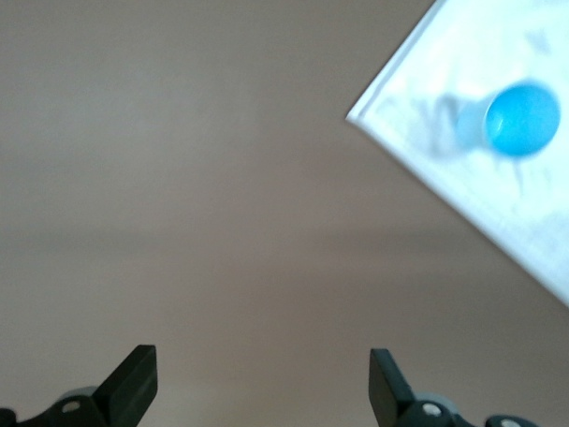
Work out how much the end effector should move sideways and vertically to point at the cloth at x=508, y=204. Answer in a sentence.
Answer:
The lateral and vertical move bringing the gripper in line with the cloth at x=508, y=204 is 11.2 in right and 2.6 in up.
What's the camera's distance to the cloth at x=508, y=204? Answer in a sentence.
Answer:
The range from the camera to the cloth at x=508, y=204 is 17.5 in.
